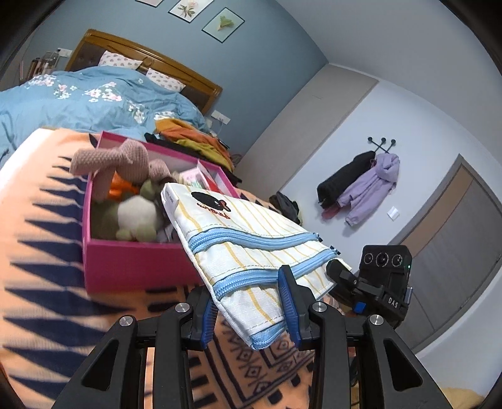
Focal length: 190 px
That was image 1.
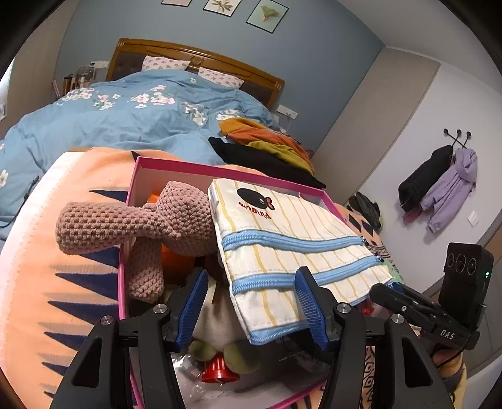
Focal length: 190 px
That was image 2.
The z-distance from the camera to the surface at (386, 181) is 1.385 meters.
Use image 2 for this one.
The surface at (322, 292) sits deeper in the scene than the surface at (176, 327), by 0.022 meters.
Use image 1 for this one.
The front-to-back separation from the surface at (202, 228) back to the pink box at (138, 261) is 0.071 meters.
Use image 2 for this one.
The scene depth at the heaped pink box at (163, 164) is 0.190 meters.
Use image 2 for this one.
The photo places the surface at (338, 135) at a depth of 1.946 meters.
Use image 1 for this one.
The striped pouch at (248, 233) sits 0.131 meters from the camera.
